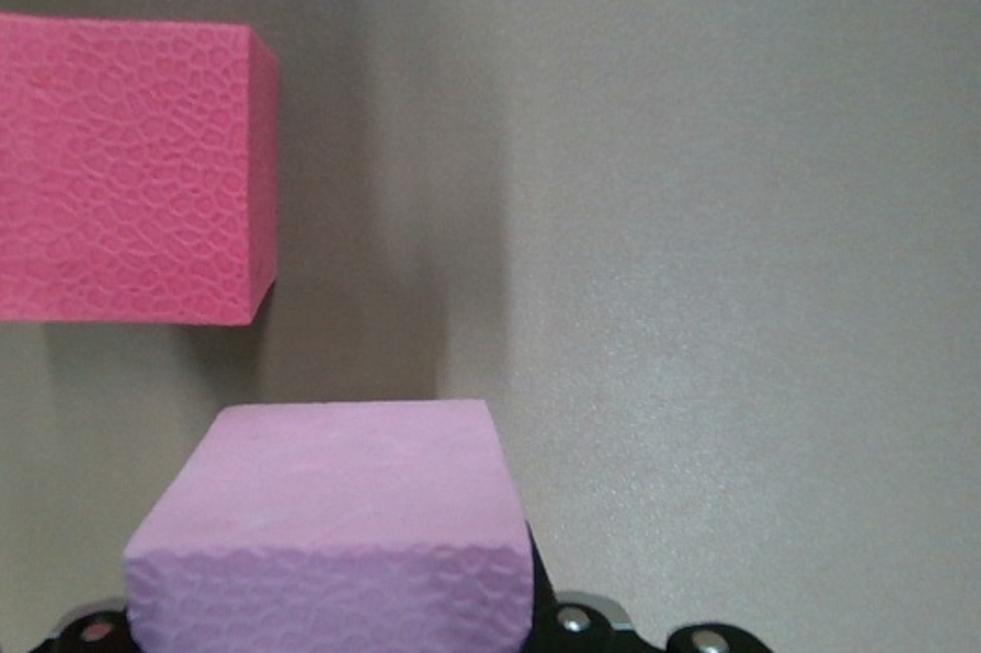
**alignment move for the red block at (x=90, y=162)?**
left: 0.050 m, then up: 0.086 m

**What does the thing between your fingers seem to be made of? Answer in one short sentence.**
It seems to be made of foam.

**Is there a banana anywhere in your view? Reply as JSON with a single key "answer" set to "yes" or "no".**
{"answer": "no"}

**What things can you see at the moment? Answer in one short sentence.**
I can see a bright pink block, a light purple block, parts of my black gripper and a plain grey surface.

